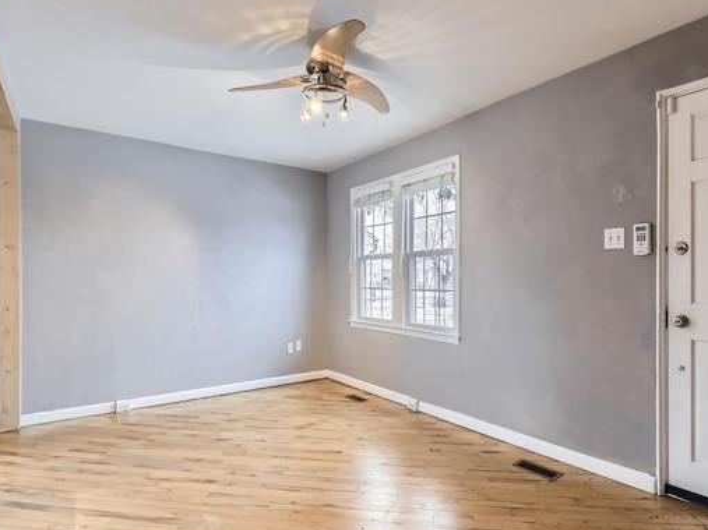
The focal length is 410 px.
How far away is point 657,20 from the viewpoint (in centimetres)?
209

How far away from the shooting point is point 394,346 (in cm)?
406

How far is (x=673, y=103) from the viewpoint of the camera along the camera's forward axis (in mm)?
2187

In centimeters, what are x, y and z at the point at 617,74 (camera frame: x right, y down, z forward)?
(154, -110, 239)

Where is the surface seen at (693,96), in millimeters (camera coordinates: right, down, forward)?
(1756, -868, 2113)

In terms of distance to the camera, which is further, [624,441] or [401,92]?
[401,92]

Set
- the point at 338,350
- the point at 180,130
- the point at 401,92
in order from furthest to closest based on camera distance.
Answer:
the point at 338,350, the point at 180,130, the point at 401,92

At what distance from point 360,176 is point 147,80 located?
227cm

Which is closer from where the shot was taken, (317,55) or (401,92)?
(317,55)

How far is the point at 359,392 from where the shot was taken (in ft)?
14.3

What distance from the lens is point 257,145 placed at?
162 inches

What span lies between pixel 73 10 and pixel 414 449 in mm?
3178

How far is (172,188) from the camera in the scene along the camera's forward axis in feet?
13.5

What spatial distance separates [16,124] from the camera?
3214mm

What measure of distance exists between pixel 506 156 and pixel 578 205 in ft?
2.27

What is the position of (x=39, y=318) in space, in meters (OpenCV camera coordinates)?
(-2.59, 0.45, 3.51)

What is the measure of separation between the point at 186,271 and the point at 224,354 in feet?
3.11

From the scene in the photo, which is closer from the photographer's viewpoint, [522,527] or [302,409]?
[522,527]

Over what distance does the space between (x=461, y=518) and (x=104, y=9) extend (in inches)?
119

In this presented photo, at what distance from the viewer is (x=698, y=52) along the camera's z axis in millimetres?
2083

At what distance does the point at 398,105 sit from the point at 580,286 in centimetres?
182

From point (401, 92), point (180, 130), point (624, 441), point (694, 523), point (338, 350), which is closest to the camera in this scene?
point (694, 523)

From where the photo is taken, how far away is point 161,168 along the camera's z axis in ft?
13.3
